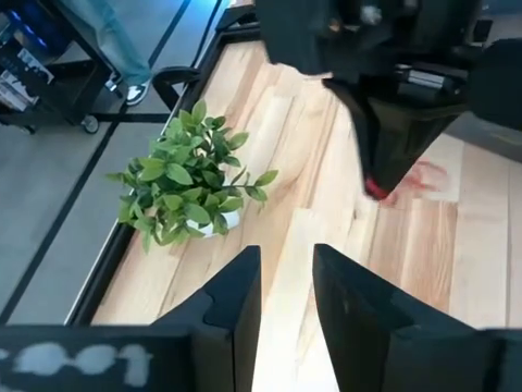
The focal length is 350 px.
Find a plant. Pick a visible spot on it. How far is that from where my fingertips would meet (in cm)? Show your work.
Where the fingertips would meet: at (290, 261), depth ≈ 11.0 cm
Plant: at (182, 192), depth ≈ 33.3 cm
Forward = object depth - fingertip depth = 33.3 - 11.0 = 22.3 cm
Right of the fingertips ≈ -8.1 cm
Down from the fingertips ≈ -2.6 cm
Straight-line distance = √(forward² + right² + down²) = √(22.3² + (-8.1)² + (-2.6)²) = 23.9 cm
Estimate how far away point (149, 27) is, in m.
2.680
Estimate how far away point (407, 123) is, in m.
0.183
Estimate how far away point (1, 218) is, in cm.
212.2
